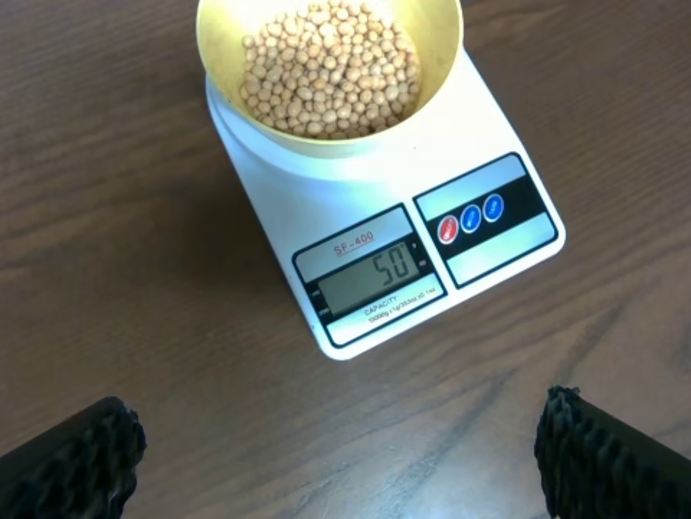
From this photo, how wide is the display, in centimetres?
2.0 cm.
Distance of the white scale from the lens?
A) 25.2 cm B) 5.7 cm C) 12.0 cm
A
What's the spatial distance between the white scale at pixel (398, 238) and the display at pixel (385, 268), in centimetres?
1.8 cm.
